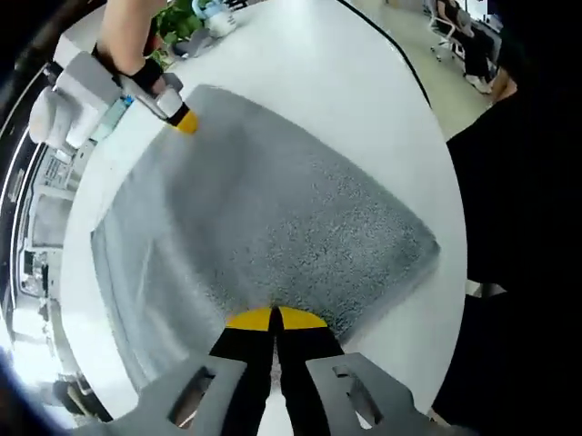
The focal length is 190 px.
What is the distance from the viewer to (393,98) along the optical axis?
142 millimetres

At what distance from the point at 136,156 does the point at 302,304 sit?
0.360 m

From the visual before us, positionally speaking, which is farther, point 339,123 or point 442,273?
point 339,123

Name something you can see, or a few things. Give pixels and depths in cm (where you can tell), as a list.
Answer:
- grey towel [273, 218]: 13.9 cm
- white round table [318, 82]: 17.4 cm
- black cable [414, 72]
- potted green plant [178, 19]

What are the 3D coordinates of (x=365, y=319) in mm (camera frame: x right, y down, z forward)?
(50, 59, 98)

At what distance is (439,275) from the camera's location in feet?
0.316

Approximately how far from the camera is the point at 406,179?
0.120m

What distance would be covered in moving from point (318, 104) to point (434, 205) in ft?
0.460

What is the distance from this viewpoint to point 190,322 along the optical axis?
0.124m

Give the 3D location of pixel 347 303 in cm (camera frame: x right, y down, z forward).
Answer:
(3.9, 4.9, 10.3)

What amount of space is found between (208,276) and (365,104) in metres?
0.208

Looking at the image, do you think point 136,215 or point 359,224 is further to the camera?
point 136,215

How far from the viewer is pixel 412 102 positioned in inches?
5.37

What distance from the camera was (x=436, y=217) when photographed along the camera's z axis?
10.7 centimetres

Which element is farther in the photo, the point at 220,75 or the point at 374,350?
the point at 220,75

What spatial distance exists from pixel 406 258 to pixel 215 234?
5.64 inches

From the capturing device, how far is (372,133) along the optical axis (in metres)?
0.137

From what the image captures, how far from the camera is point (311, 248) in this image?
12.1 cm
